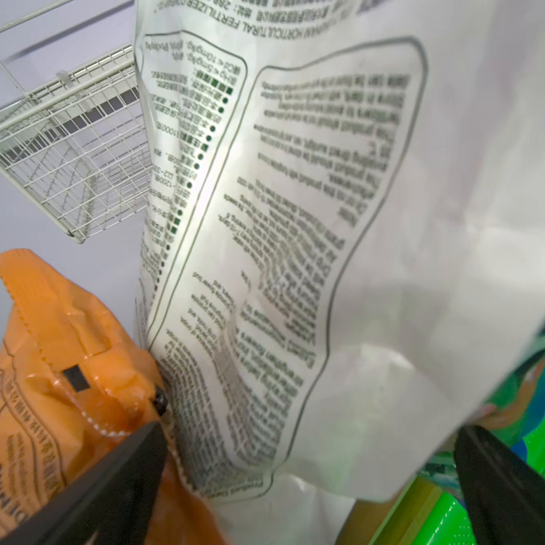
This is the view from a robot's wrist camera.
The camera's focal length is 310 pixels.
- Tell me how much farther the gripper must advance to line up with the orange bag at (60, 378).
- 9mm
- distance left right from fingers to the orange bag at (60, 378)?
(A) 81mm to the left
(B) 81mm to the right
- A
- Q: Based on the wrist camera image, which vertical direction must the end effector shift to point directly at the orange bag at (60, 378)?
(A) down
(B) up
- B
